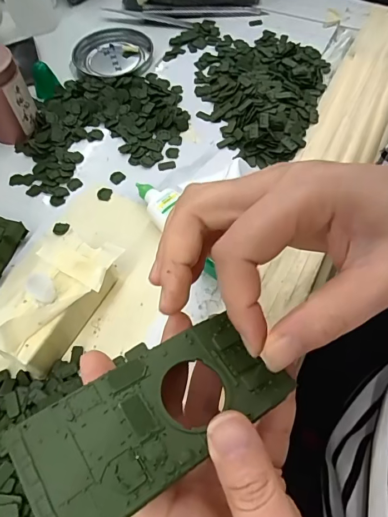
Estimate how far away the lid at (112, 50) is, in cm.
40.3
